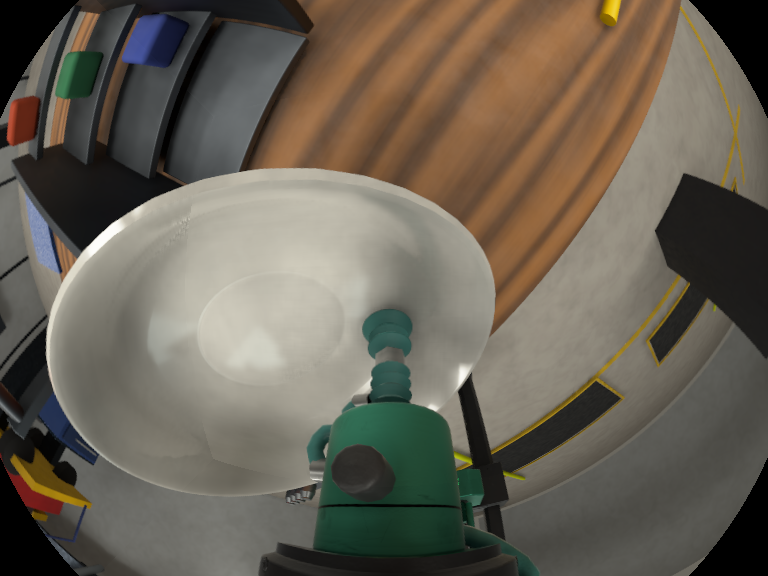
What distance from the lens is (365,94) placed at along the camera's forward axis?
0.589 feet

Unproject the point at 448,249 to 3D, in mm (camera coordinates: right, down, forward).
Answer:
(17, -10, 66)

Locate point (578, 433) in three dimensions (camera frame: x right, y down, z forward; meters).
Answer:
(2.667, 1.995, 2.330)

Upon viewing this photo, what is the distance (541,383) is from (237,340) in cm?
224.2

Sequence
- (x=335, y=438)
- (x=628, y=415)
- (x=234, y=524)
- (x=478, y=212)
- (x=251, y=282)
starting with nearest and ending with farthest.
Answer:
(x=335, y=438) → (x=251, y=282) → (x=478, y=212) → (x=628, y=415) → (x=234, y=524)

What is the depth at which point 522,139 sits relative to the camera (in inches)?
7.55

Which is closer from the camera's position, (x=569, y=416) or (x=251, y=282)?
(x=251, y=282)

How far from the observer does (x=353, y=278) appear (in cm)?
10.3

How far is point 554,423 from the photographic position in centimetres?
207.2

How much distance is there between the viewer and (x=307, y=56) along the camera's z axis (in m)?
0.157

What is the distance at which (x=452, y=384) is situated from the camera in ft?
0.387

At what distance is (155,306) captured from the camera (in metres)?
0.061

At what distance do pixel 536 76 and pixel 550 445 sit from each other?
3886 mm

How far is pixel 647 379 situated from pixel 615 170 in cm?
395.6

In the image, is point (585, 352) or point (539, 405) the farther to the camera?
point (539, 405)

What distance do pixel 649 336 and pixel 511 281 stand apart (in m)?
2.740

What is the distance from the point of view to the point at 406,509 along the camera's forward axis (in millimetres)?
39

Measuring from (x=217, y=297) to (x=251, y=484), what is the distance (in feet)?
0.342

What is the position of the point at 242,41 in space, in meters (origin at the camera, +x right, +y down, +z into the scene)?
(-0.131, -0.229, 0.127)

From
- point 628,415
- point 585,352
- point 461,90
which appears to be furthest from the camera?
point 628,415

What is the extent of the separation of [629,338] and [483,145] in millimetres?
2557

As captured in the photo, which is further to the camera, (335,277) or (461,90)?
(461,90)

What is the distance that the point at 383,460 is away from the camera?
43 millimetres
